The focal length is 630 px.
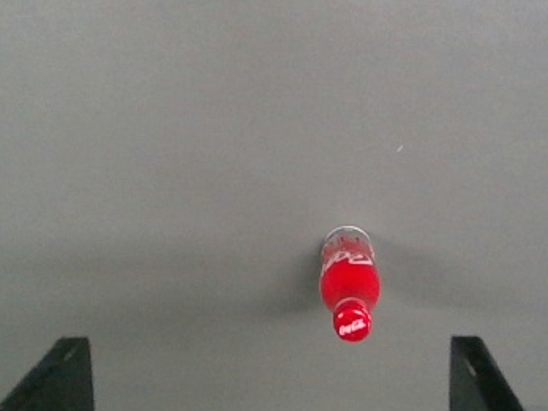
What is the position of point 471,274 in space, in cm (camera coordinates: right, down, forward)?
(20.2, 7.0, 64.3)

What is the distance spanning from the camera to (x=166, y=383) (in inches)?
27.46

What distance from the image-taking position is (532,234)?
0.627 metres

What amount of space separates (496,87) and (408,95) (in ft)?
0.283

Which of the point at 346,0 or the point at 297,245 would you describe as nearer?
the point at 346,0

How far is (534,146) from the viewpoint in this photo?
0.604m

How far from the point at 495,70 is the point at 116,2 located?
37.4cm

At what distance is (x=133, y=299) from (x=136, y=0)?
0.998 feet

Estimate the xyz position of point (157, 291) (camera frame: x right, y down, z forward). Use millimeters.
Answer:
(-120, 88, 669)

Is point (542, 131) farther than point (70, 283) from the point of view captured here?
No

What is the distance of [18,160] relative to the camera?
2.113 ft

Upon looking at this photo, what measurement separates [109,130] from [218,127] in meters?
0.109

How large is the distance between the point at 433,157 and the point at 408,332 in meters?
0.186

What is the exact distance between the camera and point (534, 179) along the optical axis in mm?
613

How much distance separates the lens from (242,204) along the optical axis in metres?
0.639

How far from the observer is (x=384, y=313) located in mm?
670

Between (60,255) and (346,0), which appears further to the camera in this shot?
(60,255)

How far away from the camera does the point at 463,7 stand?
1.889 ft

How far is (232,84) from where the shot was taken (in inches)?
24.01

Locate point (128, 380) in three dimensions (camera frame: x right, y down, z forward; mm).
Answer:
(-153, 182, 700)

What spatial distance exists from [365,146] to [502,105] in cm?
14.0
